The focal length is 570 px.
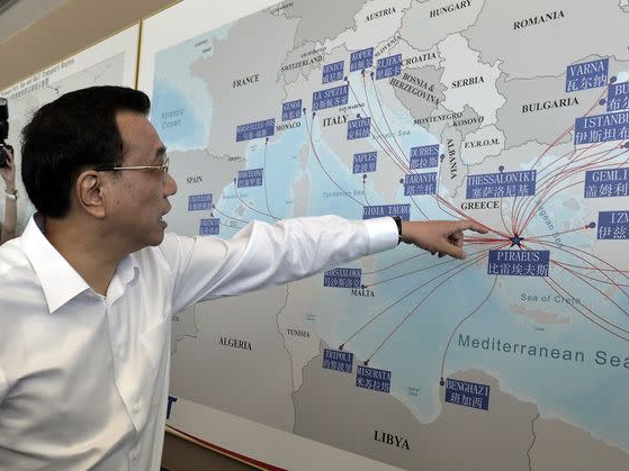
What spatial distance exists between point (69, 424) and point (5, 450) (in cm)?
11

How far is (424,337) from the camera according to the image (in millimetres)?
1244

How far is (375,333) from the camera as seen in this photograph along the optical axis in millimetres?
1334

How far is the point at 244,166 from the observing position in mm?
1726

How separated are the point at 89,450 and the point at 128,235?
393mm

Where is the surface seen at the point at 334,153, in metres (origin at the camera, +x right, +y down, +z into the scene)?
(0.05, -0.21, 1.45)

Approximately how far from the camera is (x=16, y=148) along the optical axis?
319cm

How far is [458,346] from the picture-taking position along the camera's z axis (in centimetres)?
118

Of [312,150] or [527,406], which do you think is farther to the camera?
[312,150]

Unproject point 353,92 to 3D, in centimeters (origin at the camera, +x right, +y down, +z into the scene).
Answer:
(10, -36, 142)

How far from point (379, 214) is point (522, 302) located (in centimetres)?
40

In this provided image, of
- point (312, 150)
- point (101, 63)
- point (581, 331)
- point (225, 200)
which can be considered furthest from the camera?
point (101, 63)

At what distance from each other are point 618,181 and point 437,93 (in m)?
0.43

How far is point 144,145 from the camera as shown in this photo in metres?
1.08

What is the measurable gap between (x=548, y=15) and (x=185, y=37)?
4.32 ft

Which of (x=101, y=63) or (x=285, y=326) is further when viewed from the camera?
(x=101, y=63)

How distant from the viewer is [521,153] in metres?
1.11

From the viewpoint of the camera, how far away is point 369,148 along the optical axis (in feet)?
4.49

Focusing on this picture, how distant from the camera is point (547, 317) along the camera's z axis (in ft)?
3.46

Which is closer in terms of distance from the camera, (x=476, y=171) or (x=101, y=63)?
(x=476, y=171)

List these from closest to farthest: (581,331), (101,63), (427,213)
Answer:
(581,331), (427,213), (101,63)

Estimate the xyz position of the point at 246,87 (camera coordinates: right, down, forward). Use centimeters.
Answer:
(-21, -45, 174)

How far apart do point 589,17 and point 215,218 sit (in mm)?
1191
